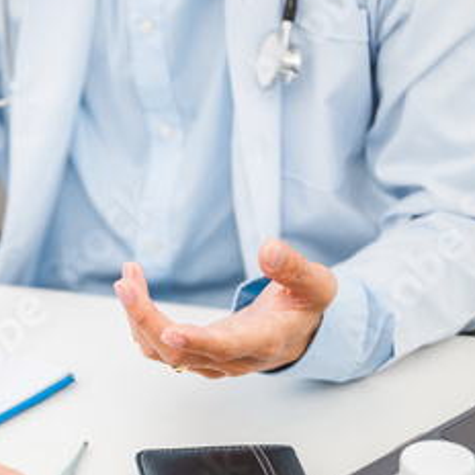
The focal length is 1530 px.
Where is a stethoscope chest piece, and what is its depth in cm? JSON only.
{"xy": [277, 60], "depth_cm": 119.6}
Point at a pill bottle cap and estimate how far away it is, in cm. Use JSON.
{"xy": [439, 469], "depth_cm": 78.7}
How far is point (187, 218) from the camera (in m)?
1.313
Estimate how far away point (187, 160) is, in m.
1.300
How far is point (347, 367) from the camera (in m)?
1.010
